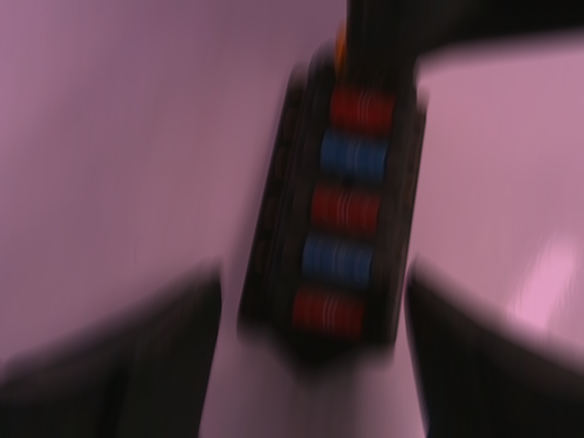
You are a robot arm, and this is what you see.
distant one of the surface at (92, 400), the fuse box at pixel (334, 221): the fuse box at pixel (334, 221)
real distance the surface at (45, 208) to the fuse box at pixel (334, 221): 0.10 meters
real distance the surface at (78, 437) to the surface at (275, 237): 0.10 meters
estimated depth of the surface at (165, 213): 0.18 meters
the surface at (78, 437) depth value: 0.07 meters
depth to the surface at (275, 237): 0.16 meters
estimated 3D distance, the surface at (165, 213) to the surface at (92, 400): 0.11 meters
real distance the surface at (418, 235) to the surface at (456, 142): 0.04 meters
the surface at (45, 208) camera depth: 0.18 meters
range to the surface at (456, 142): 0.19 meters
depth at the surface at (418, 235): 0.18 meters
